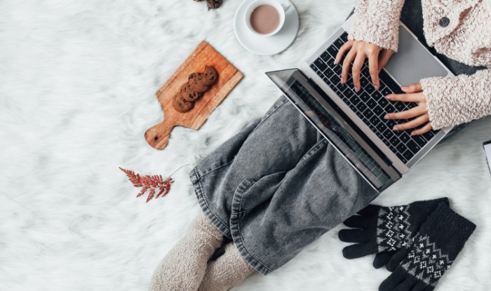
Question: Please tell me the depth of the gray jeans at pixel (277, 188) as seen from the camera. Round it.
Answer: 4 feet

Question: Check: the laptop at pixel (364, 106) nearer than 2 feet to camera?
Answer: no

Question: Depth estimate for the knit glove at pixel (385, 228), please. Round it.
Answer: 5 feet

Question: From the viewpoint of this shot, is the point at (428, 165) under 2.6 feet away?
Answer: no

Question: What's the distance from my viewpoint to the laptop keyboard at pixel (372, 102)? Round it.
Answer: 4 feet

